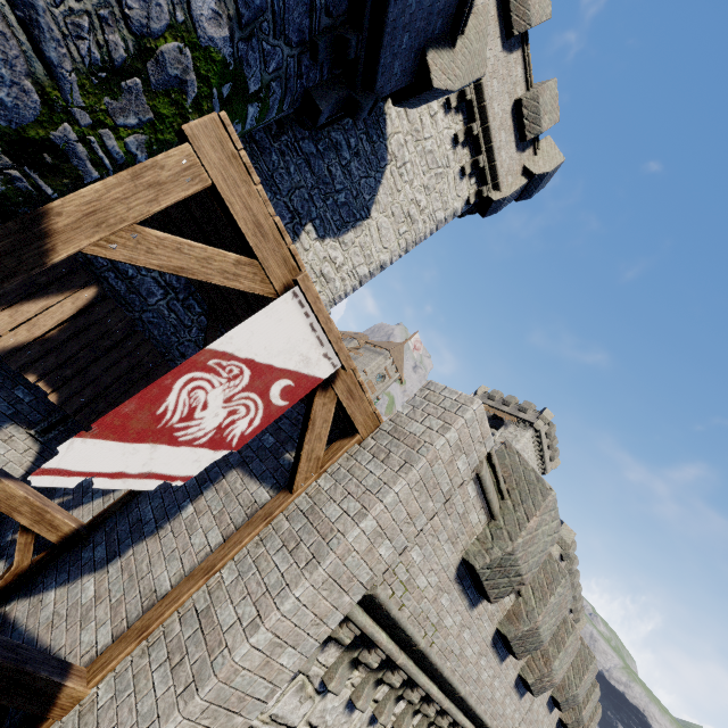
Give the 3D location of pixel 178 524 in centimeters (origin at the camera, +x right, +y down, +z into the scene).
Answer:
(-267, 231, 523)

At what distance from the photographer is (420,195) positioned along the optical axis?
456 inches

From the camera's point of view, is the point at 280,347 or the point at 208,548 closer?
the point at 280,347

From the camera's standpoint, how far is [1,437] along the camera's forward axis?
6.99 meters

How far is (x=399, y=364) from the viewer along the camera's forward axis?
61.6m

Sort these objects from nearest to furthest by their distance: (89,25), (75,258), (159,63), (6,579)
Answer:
(89,25)
(159,63)
(6,579)
(75,258)

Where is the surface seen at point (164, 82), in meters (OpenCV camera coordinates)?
(-2.75, -3.87, 5.01)

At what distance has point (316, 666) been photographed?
16.5ft

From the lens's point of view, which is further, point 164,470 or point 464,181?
point 464,181

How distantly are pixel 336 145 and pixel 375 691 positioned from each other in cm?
1180

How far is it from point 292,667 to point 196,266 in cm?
436

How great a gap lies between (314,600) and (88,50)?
6.74 meters

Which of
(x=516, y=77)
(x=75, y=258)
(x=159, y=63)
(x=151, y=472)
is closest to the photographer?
(x=151, y=472)

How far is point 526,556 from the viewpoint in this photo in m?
5.81

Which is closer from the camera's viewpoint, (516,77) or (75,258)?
(75,258)

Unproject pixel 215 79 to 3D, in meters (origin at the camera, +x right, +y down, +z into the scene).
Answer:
(-2.22, -4.27, 5.45)

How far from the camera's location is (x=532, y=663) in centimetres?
888

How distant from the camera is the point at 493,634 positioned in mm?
7246

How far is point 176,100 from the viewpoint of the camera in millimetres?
5297

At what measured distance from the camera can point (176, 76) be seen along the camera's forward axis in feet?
16.6

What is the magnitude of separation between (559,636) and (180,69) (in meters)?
13.8

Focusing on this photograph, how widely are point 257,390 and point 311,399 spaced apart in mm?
947

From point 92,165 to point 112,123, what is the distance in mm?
657
